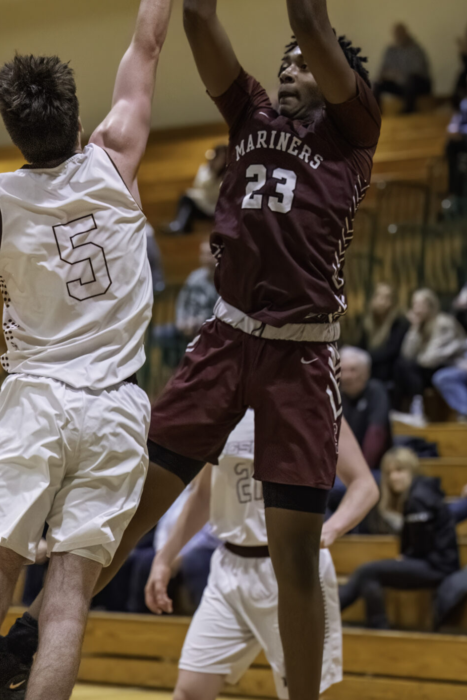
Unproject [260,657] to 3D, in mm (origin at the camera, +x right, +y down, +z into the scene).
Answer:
(161, 1859, 9794)

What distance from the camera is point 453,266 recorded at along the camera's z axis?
45.9 ft

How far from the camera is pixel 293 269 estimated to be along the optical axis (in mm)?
4236

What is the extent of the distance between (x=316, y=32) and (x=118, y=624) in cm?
694

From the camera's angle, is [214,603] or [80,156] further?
[214,603]

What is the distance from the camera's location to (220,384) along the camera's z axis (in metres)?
4.32

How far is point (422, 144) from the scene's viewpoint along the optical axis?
16.6 metres

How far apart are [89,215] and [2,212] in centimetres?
21

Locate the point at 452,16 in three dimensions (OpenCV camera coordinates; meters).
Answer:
(2.47, -3.76, 18.17)

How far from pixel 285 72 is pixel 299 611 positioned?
1.47 meters

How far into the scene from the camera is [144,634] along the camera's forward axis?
1030cm

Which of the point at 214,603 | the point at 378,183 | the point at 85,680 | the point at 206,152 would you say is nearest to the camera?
the point at 214,603

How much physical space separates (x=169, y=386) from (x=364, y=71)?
1044mm

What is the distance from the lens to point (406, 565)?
9464 millimetres

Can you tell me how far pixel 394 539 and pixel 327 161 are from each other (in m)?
6.15

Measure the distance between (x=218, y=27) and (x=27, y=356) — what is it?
1.07 meters

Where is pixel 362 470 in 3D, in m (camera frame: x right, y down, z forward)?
(0.42, 0.40, 5.29)

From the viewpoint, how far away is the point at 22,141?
3.99 meters

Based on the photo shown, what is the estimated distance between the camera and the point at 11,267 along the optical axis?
389 cm

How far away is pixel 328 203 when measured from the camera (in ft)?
14.1

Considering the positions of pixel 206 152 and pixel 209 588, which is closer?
pixel 209 588

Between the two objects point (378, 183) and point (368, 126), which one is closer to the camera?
point (368, 126)

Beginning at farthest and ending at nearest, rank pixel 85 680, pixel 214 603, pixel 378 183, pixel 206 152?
pixel 206 152 > pixel 378 183 > pixel 85 680 > pixel 214 603
